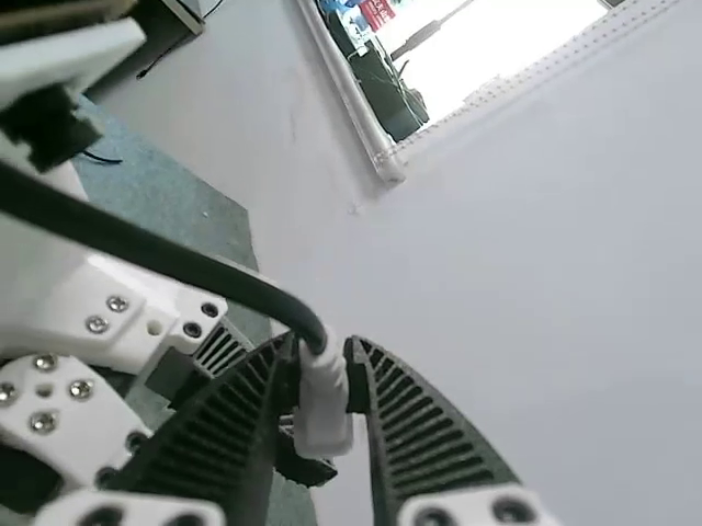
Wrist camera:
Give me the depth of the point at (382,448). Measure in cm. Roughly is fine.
9

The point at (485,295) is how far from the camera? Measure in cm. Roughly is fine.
57

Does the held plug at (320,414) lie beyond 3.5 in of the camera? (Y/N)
Y.

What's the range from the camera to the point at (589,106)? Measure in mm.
613

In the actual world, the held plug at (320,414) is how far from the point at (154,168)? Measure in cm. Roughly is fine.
62

